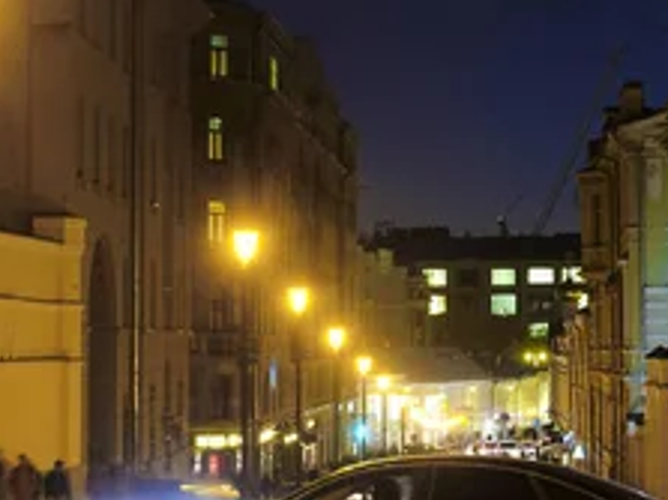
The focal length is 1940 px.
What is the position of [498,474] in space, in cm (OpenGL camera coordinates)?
(115, -156, -1353)

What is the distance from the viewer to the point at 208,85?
229ft

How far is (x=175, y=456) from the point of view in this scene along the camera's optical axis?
185 feet

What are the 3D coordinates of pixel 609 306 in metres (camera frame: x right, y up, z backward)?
(8.90, -1.83, -62.58)

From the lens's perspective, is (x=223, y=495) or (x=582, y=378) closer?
(x=223, y=495)

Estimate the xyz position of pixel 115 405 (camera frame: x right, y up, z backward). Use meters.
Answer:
(-5.45, -3.88, -48.41)

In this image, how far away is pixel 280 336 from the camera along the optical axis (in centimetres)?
7646

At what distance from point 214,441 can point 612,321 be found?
1395 cm

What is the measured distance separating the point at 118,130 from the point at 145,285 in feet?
15.5

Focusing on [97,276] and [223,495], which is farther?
[97,276]

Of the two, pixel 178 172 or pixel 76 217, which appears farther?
pixel 178 172

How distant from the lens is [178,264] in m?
57.7

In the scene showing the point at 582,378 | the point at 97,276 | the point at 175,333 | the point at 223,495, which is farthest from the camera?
the point at 582,378

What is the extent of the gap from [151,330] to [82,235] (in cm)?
1189

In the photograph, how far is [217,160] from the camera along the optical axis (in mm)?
68576

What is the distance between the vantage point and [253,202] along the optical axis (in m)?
69.9

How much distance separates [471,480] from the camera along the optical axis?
13.6 meters

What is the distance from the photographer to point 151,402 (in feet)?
174

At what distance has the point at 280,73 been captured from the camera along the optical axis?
78.0 meters

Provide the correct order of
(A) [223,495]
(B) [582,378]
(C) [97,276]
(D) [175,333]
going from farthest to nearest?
(B) [582,378], (D) [175,333], (C) [97,276], (A) [223,495]

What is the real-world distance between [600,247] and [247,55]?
1515 cm

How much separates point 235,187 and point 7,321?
31.6 metres

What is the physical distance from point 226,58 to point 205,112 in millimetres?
2728
